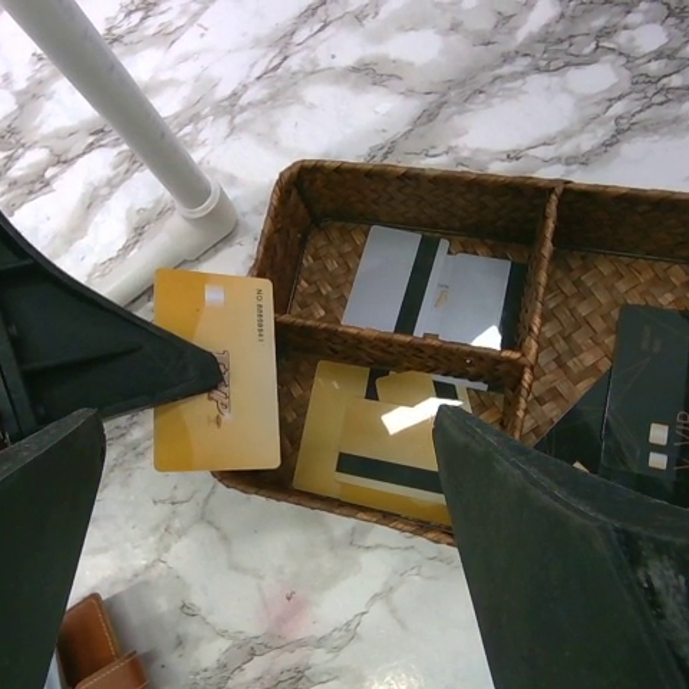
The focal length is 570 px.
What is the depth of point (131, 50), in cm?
48.9
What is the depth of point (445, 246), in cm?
37.1
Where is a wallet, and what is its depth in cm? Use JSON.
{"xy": [92, 661], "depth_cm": 33.7}
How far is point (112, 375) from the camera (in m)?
0.212
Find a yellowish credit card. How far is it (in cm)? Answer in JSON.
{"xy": [223, 429], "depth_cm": 23.2}
